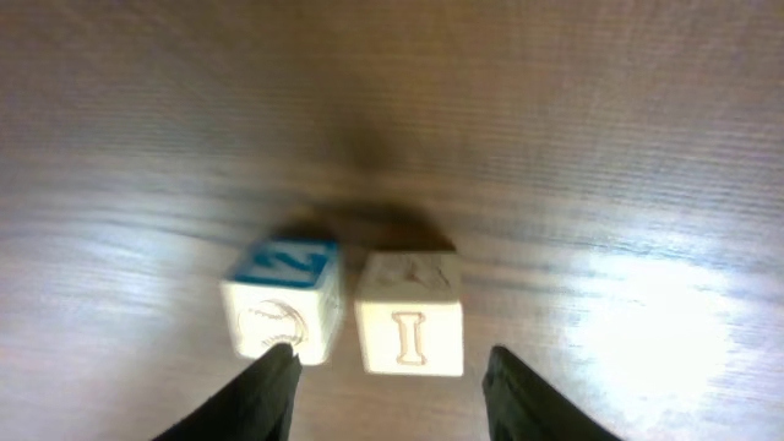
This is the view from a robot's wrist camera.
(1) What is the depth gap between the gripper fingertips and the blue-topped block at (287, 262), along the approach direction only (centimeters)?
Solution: 4.3cm.
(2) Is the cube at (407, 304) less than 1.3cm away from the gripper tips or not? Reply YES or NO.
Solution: NO.
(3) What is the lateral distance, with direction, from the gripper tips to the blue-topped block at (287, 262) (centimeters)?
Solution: 3.4cm to the left.
